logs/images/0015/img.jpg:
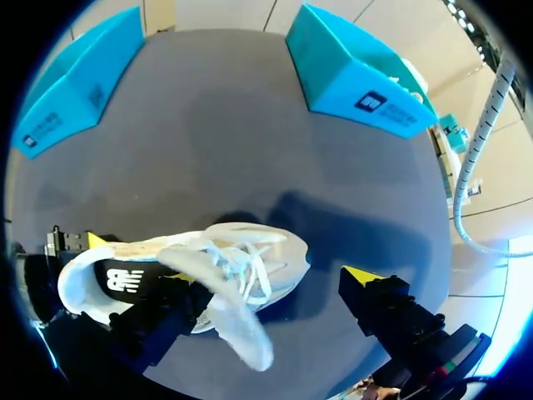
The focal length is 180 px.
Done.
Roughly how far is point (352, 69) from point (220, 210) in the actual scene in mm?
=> approximately 276 millimeters
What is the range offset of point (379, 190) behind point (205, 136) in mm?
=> approximately 92 millimeters
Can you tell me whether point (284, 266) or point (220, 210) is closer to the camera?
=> point (284, 266)
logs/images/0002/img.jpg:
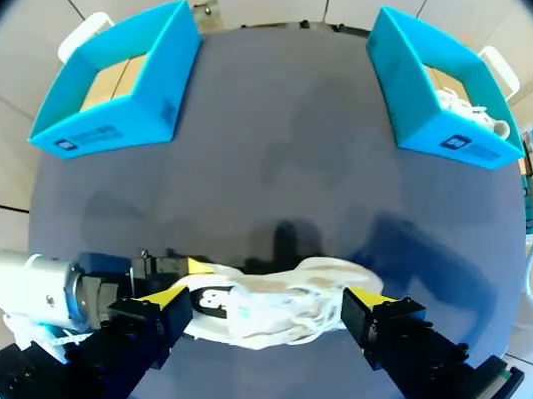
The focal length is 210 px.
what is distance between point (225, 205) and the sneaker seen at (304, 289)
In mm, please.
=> approximately 176 millimeters
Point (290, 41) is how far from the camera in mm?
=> approximately 386 millimeters
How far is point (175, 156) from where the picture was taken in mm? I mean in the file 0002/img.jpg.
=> approximately 339 millimeters
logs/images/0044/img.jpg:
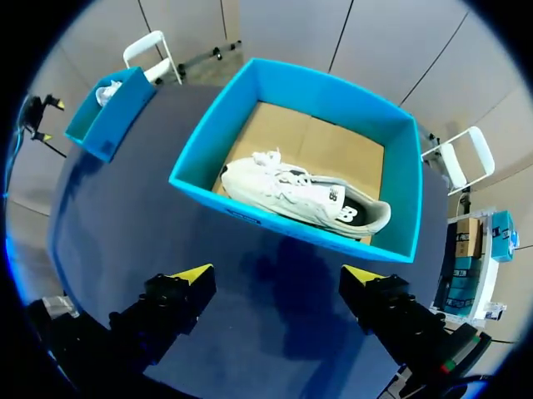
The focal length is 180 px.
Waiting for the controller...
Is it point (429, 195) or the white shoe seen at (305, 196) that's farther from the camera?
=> point (429, 195)
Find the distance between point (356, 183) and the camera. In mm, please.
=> approximately 363 millimeters
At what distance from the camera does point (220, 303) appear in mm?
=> approximately 298 millimeters
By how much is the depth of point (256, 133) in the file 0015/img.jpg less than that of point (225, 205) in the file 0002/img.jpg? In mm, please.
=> 68 millimeters
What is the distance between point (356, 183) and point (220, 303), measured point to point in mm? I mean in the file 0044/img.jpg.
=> approximately 388 millimeters
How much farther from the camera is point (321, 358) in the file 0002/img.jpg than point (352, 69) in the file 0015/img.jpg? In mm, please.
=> 86 millimeters
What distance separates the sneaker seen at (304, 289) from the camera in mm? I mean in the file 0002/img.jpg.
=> approximately 203 millimeters
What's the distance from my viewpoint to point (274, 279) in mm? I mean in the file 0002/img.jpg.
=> approximately 217 millimeters
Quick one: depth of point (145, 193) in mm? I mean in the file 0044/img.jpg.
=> approximately 338 millimeters
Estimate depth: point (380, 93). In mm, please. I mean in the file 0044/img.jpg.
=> approximately 1260 millimeters
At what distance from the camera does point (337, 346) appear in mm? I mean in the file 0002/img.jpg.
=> approximately 271 millimeters
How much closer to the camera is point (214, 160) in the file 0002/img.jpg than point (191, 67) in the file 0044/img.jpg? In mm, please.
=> 1136 millimeters
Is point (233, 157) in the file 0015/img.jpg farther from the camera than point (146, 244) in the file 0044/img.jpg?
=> no
